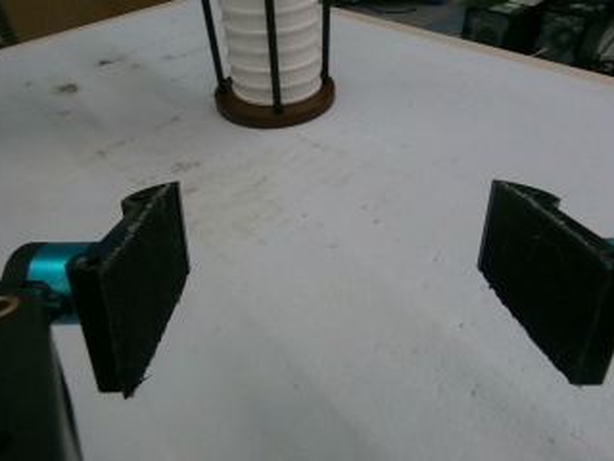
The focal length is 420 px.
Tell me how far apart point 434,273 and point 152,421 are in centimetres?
15.2

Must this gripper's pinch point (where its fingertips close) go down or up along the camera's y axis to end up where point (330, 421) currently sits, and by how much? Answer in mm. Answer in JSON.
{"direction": "down", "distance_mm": 71}

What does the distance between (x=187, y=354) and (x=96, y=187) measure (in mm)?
162

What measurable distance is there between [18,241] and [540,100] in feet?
1.335

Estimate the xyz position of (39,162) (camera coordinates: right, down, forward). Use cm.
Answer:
(-20.8, -5.3, 31.9)

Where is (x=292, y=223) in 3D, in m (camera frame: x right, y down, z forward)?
(-0.009, -0.004, 0.255)

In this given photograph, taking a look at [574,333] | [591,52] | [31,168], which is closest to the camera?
[574,333]

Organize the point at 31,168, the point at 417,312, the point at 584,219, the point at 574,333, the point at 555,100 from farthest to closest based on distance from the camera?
the point at 555,100, the point at 31,168, the point at 584,219, the point at 417,312, the point at 574,333

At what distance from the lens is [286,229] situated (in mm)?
253

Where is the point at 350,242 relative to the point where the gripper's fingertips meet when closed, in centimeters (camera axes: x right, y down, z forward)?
(1.8, 0.1, 12.9)

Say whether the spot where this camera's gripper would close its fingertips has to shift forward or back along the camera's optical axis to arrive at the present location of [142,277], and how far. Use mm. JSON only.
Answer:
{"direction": "back", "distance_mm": 29}

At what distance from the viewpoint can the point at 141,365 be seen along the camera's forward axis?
3.18 inches

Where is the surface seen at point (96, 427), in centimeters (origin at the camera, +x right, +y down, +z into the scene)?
(-8.7, 8.2, 17.1)

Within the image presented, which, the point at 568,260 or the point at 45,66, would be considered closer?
the point at 568,260

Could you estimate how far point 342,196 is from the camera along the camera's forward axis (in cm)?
27.3

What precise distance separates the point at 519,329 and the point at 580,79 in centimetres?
29.9

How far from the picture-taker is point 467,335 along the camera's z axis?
19.5 centimetres

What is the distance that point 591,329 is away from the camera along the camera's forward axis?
0.075 metres

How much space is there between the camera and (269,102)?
34.0cm

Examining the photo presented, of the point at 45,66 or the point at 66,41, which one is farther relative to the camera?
the point at 66,41

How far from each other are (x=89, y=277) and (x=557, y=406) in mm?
183

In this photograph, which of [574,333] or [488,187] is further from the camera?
[488,187]

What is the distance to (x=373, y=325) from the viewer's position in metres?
0.201

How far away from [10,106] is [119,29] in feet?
0.697

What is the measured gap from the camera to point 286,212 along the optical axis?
263 mm

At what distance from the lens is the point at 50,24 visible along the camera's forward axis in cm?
163.9

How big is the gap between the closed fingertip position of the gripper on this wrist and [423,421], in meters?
0.098
